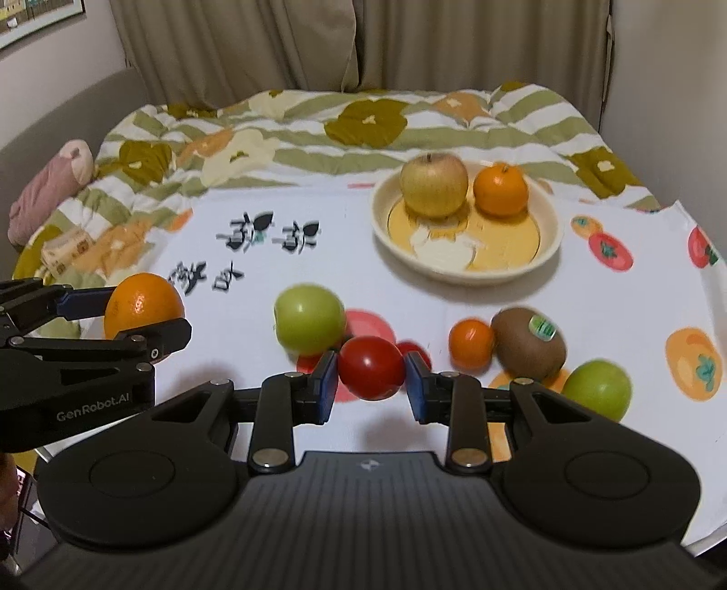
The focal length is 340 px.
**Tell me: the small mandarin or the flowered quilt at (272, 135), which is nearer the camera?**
the small mandarin

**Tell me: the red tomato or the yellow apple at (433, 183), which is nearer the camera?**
the red tomato

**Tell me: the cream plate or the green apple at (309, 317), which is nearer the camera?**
the green apple

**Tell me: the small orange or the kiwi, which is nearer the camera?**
the kiwi

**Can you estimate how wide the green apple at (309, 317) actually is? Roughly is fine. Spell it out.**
two inches

